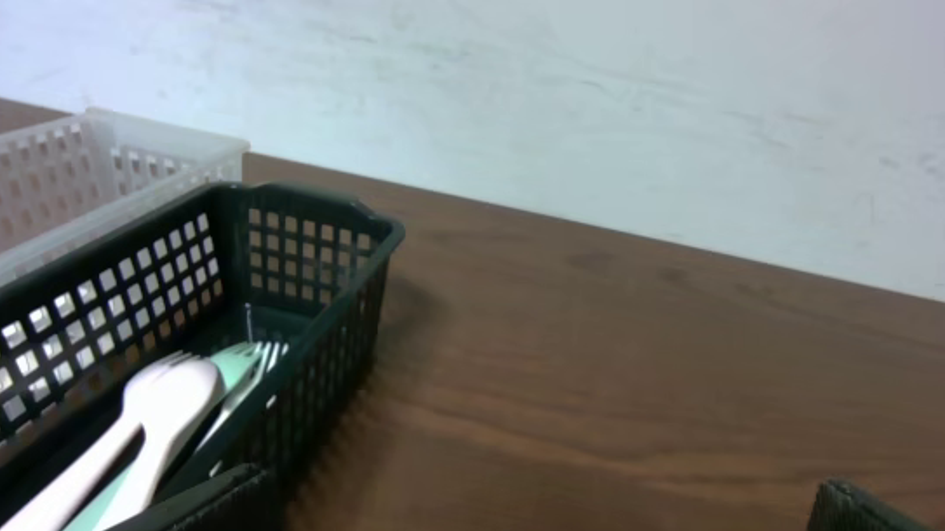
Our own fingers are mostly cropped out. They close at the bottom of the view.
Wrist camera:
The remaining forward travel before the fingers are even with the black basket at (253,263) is 27.2 centimeters.
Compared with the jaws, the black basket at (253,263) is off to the left.
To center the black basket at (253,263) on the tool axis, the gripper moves 18.8 centimeters left and 5.3 centimeters down.
